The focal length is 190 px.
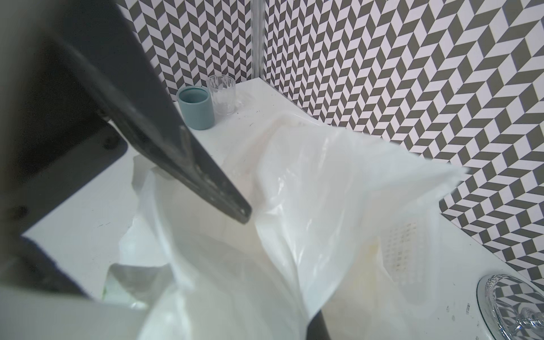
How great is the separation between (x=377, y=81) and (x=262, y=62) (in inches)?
18.16

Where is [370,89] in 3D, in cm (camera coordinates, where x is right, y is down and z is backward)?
(21.6, -19.9, -46.7)

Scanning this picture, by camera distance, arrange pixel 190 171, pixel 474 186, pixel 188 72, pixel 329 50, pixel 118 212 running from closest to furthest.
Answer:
pixel 190 171 → pixel 118 212 → pixel 474 186 → pixel 329 50 → pixel 188 72

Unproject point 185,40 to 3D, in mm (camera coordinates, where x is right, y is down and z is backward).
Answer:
(-276, -360, -539)

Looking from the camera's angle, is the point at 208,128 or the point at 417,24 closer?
the point at 417,24

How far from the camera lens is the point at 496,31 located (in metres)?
0.297

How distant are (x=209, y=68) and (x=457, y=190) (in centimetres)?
76.1

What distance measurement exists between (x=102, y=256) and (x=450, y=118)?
0.663 metres

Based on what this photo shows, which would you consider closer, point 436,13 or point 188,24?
point 436,13

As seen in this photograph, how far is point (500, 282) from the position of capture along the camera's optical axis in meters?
0.388

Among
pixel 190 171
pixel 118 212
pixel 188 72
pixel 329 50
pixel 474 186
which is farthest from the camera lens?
pixel 188 72

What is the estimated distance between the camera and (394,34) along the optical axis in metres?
0.390

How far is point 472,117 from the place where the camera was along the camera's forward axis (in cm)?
35.8

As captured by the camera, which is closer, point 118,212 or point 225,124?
point 118,212

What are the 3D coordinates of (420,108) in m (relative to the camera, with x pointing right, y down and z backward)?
(0.296, -0.137, -0.411)

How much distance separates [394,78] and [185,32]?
1.823 feet

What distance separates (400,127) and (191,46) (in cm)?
61.3

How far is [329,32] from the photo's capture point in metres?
0.483

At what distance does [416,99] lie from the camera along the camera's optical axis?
0.409 meters

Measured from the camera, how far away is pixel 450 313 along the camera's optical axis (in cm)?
34.7

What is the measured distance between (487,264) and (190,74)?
3.005ft

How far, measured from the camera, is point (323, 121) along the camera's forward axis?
620mm

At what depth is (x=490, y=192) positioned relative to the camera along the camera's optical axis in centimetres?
38.8
